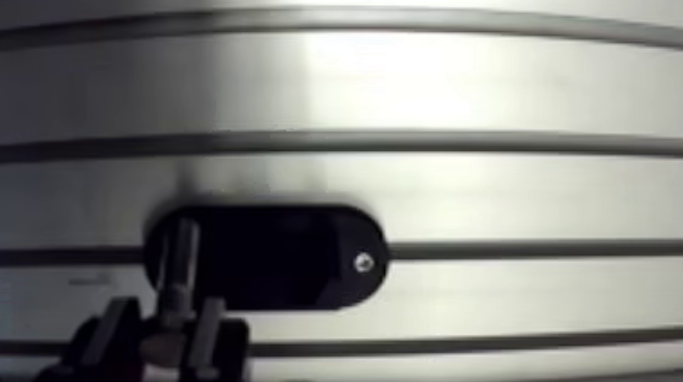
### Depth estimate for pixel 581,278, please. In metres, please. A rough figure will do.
About 0.31 metres.

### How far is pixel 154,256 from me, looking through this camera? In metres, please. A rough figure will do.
0.28 metres from the camera.

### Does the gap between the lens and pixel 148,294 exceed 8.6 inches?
yep

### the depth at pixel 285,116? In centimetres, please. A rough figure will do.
Around 28 centimetres.

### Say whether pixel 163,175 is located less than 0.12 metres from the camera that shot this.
nope

